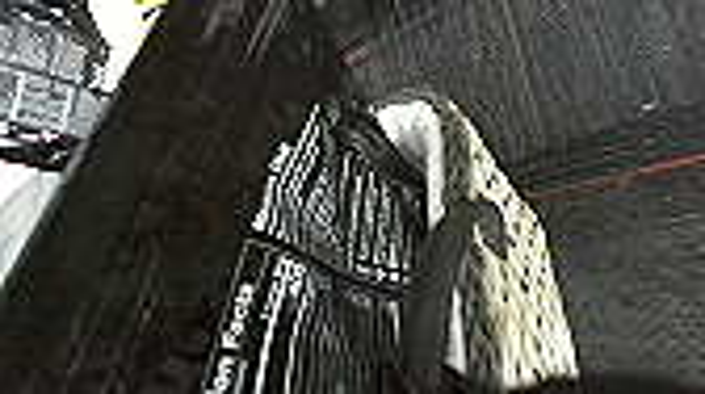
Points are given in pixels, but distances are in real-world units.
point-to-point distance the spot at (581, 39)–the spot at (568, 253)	9.2 in
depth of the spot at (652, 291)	13.4 in
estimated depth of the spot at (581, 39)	15.7 in
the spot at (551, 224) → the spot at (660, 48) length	7.8 in
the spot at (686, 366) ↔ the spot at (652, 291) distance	2.6 in
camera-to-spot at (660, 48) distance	14.0 in
